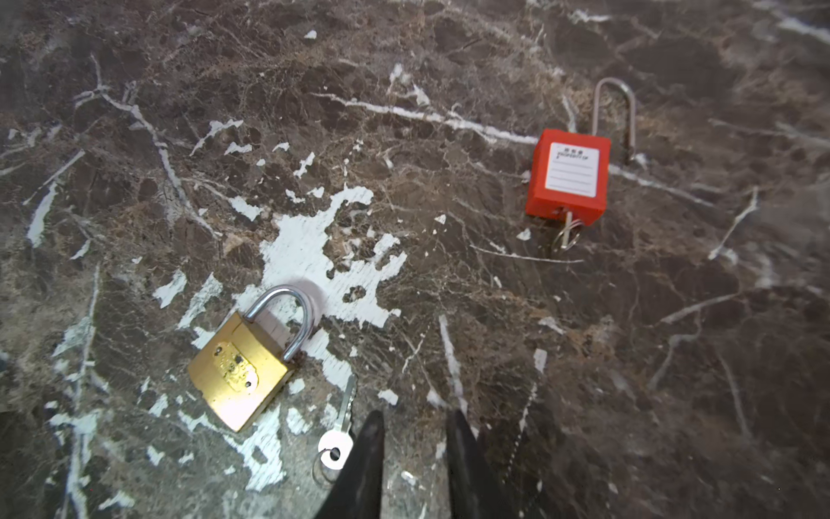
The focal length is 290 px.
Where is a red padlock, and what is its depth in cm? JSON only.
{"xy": [569, 177], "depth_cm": 16.4}
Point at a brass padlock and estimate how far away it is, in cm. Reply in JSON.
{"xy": [237, 373], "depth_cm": 15.5}
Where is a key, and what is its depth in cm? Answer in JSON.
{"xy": [335, 444], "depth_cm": 15.8}
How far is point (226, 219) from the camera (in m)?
0.20
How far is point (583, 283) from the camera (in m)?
0.17
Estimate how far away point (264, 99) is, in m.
0.23
